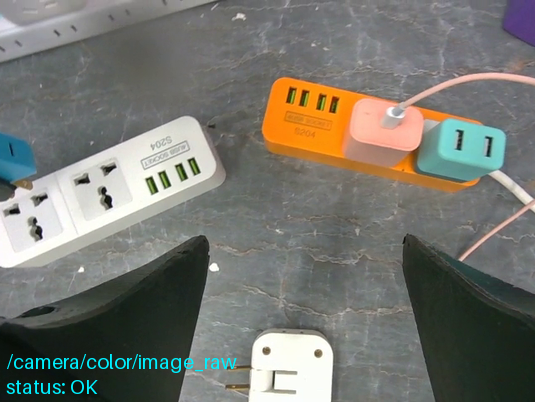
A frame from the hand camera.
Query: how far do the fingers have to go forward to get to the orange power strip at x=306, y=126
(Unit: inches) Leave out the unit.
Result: 4.7
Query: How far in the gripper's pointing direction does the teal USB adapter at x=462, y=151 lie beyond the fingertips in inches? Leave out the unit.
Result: 2.9
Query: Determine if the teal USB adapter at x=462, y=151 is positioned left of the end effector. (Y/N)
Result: N.
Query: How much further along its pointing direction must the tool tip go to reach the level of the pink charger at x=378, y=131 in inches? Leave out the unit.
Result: 3.3
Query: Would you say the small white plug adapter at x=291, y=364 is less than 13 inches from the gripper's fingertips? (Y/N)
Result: Y.
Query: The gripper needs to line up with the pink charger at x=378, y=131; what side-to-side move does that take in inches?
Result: right 1.6
